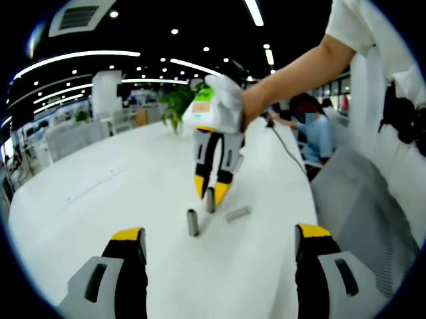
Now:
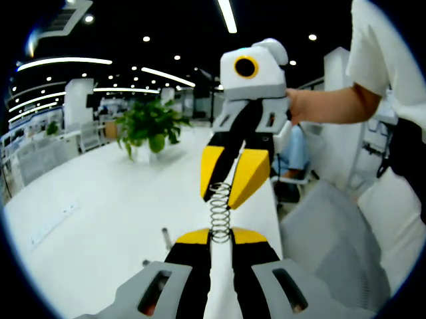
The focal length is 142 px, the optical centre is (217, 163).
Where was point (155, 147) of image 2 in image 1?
hidden
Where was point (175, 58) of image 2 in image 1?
[204, 49]
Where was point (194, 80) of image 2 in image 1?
[223, 71]
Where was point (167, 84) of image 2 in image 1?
[196, 75]
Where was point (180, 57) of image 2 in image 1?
[209, 49]
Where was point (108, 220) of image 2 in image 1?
[161, 175]
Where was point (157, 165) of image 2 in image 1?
hidden
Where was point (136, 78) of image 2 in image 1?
[164, 69]
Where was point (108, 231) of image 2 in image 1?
[163, 182]
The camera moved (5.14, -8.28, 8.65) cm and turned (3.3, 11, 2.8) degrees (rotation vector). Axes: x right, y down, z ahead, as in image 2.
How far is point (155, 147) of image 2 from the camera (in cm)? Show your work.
Match in image 1: hidden, so can't triangulate
Depth by eye ≈ 56.6 cm
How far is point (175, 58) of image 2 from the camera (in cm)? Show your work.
Match in image 1: (204, 49)
Lens distortion: too large to triangulate
Depth by eye ≈ 348.3 cm
